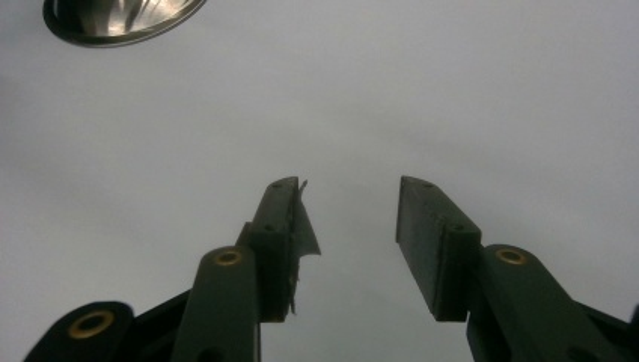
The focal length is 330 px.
* **true distance the spot at pixel (x=440, y=332) to the spot at pixel (x=241, y=325) (inches):** 5.2
* **the spot at pixel (x=380, y=115) to the spot at pixel (x=183, y=38) straight line (inches):** 6.6
* **the spot at pixel (x=480, y=193) camera depth (inches):** 7.2
* **true distance the spot at pixel (x=178, y=186) to the spot at pixel (x=480, y=193) (inches):** 6.9
* **farther item, the spot at pixel (x=178, y=186) vs the spot at pixel (x=241, y=325):** spot at pixel (x=178, y=186)
* **the spot at pixel (x=183, y=38) depth estimate (inches):** 10.0
* **farther item, the spot at pixel (x=32, y=52) vs the spot at pixel (x=440, y=332):** spot at pixel (x=32, y=52)
